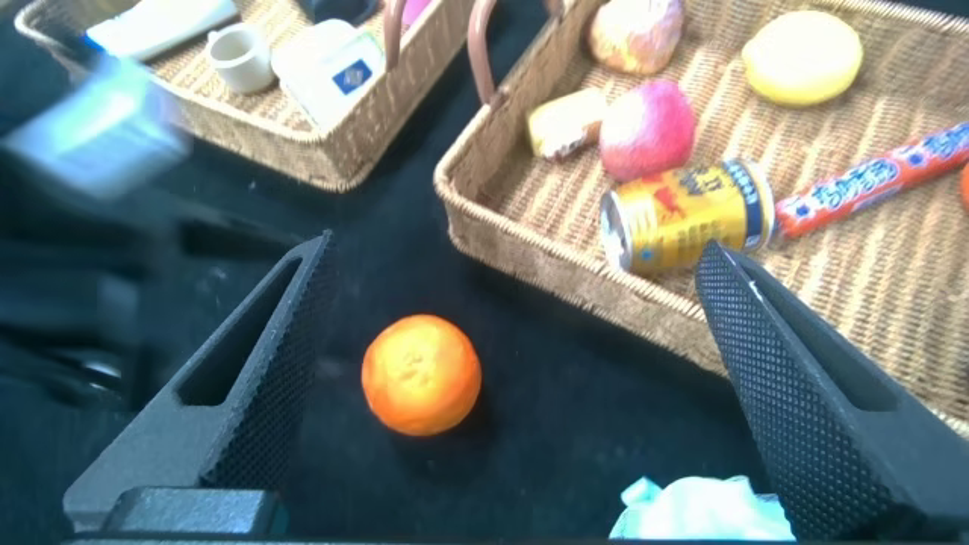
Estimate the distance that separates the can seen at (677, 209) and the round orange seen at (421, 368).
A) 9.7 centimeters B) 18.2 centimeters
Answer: B) 18.2 centimeters
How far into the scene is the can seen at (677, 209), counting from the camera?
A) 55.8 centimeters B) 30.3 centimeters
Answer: B) 30.3 centimeters
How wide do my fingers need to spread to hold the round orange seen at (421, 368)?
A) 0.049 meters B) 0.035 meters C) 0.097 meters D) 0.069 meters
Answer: D) 0.069 meters
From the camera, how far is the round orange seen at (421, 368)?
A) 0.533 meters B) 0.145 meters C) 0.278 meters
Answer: C) 0.278 meters
